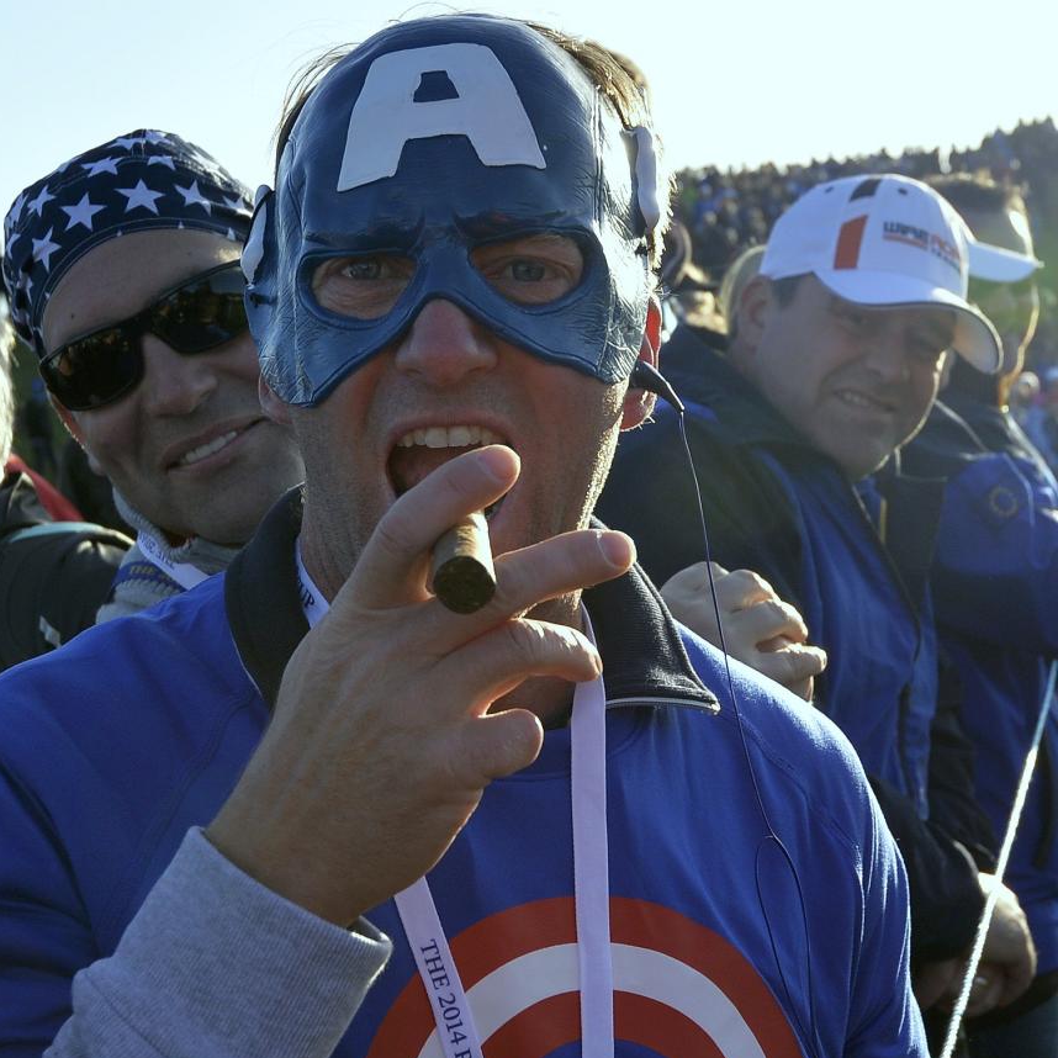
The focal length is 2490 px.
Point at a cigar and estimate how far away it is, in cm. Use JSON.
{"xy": [464, 566], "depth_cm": 98.8}
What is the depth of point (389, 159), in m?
1.219
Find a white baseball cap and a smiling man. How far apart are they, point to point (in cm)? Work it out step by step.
White baseball cap: at (885, 253), depth ≈ 199.0 cm
Smiling man: at (835, 507), depth ≈ 189.7 cm
Offset in the image plane ≈ 22.0 cm
Depth offset = 199.0 − 189.7 = 9.3 cm
Straight-line distance = √(offset in the image plane² + depth offset²) = √(22.0² + 9.3²) = 23.9 cm
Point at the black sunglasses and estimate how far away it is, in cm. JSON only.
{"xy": [167, 322], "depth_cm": 161.1}
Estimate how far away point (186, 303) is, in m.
1.611
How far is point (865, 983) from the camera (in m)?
1.311
